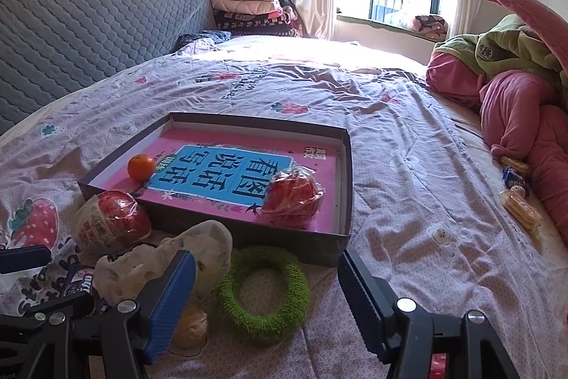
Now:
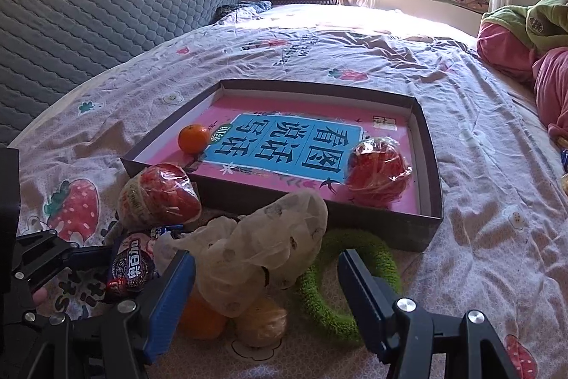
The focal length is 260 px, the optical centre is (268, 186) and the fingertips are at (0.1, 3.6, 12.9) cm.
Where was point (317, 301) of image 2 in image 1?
[233, 304]
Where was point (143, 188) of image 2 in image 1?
[106, 215]
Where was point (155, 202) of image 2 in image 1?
[118, 228]
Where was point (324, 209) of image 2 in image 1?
[228, 236]
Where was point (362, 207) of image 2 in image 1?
[279, 228]
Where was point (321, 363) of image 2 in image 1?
[240, 359]
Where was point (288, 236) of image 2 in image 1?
[197, 260]
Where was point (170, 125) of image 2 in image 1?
[122, 154]
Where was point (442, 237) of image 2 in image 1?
[356, 253]
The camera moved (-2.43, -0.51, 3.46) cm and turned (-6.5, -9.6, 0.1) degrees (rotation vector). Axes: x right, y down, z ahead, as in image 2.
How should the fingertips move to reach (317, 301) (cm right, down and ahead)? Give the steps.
In image 1: (233, 304)
Lens distortion: too large to triangulate
Depth ≈ 13.7 cm
Right of the camera ≈ 2.8 cm
Down from the camera ≈ 6.6 cm
From the fingertips = (right, down, depth) - fingertips = (2.8, 6.6, 13.7) - (0.1, 3.6, 12.9) = (2.7, 3.0, 0.8) cm
Between the fingers? no
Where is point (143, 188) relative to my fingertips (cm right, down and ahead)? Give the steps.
In image 1: (106, 215)
Lens distortion: too large to triangulate
Depth ≈ 17.6 cm
Right of the camera ≈ -9.2 cm
Down from the camera ≈ 0.1 cm
From the fingertips = (right, down, depth) - fingertips = (-9.2, 0.1, 17.6) - (0.1, 3.6, 12.9) = (-9.3, -3.5, 4.7) cm
Between the fingers? no
